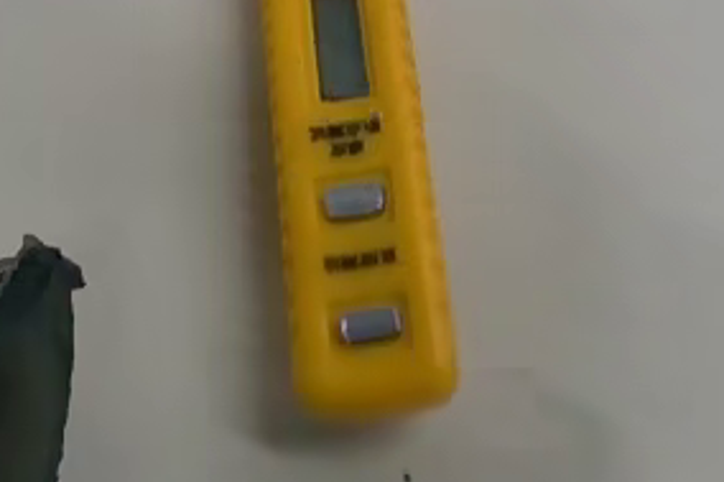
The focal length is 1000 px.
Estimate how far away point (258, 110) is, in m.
0.12
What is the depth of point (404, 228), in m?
0.11
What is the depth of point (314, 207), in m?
0.11
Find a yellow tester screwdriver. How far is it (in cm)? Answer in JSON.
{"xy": [373, 335], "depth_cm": 11.0}
